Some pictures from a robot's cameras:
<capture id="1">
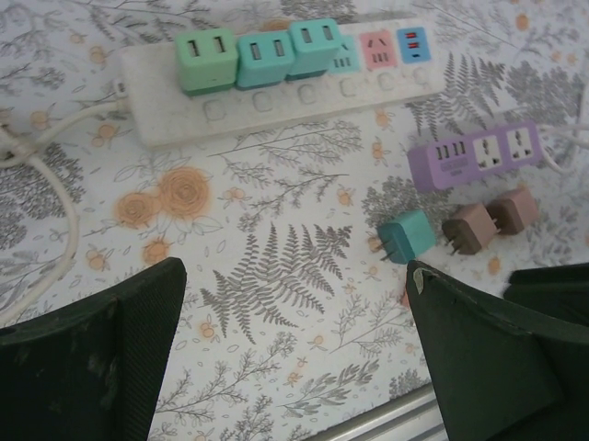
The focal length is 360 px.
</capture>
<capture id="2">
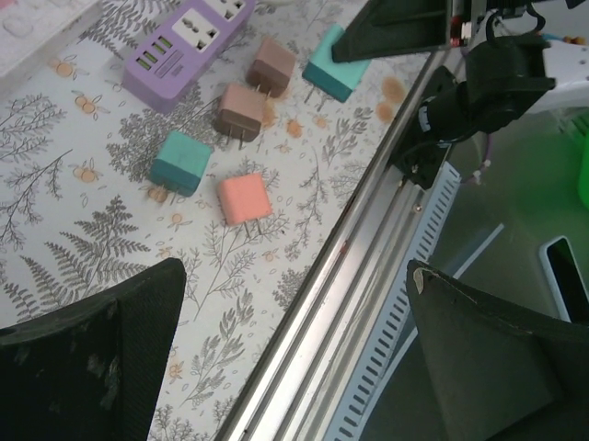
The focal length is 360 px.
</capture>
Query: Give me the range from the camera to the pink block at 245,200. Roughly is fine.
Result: 330 mm
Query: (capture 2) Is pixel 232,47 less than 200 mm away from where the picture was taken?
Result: no
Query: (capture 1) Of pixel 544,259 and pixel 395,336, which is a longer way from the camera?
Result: pixel 544,259
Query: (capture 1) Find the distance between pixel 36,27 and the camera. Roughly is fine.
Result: 278 mm
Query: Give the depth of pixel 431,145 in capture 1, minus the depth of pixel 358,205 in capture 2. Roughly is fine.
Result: -64 mm
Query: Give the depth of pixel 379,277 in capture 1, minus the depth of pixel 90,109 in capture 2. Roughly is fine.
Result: 63 mm
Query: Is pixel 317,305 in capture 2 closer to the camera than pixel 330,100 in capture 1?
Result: no
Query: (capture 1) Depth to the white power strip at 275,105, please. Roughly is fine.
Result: 308 mm
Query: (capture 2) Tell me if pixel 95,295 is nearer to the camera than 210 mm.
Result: yes
